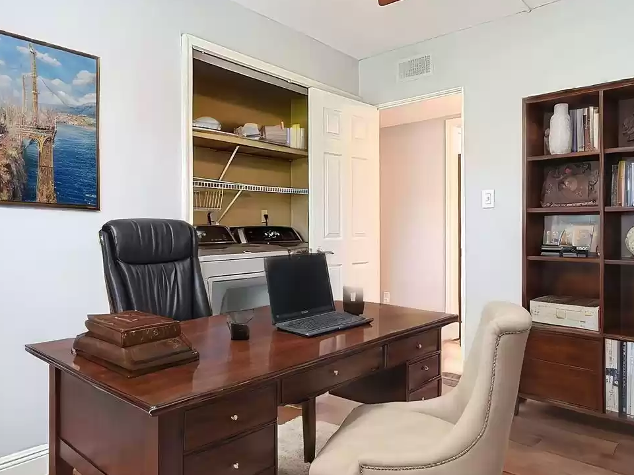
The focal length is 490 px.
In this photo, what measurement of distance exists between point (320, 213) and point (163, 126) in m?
1.33

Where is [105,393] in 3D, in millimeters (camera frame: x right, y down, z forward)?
(-534, 393, 1229)

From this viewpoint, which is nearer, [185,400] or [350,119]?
[185,400]

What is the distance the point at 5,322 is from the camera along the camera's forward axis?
2218 mm

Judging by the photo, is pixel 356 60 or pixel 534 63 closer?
pixel 534 63

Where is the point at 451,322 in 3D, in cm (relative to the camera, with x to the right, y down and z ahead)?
(54, 34, 197)

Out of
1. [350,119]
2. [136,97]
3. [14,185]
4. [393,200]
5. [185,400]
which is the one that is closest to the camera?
[185,400]

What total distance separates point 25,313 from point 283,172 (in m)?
2.30

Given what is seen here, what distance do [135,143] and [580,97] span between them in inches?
104

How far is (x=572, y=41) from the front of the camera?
3149mm

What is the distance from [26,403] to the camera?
90.3 inches

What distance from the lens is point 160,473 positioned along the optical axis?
1.06 m

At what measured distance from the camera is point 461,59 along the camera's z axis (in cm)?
364

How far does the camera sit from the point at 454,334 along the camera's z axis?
5.08 meters

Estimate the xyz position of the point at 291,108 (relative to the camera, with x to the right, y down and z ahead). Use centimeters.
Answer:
(-21, -109, 408)

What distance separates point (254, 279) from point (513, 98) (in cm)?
220

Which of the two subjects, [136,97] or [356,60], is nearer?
[136,97]

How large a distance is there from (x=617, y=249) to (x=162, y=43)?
2.96 m

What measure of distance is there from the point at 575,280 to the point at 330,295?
6.48ft

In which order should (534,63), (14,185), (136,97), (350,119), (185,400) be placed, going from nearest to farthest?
(185,400) < (14,185) < (136,97) < (534,63) < (350,119)

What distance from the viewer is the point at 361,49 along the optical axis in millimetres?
4043

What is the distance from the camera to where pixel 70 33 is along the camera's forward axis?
2421 millimetres

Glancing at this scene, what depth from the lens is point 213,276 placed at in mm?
3107
